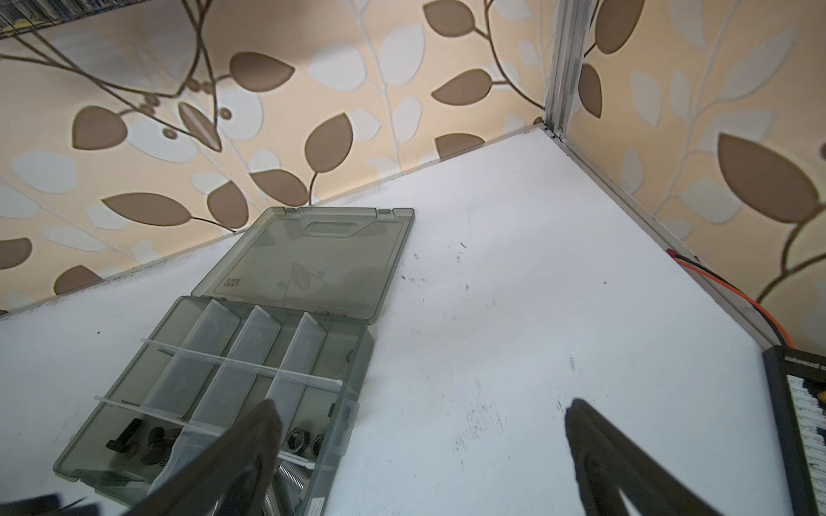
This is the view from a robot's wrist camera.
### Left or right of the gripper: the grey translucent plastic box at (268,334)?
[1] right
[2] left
[2] left

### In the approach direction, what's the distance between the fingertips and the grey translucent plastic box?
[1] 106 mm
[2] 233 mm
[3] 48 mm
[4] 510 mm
[2] 233 mm

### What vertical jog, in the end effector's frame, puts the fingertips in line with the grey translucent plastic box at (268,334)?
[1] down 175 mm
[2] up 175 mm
[1] down 175 mm

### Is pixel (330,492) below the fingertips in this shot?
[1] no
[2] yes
[2] yes

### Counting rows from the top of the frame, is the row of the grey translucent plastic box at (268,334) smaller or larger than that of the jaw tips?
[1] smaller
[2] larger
[1] smaller

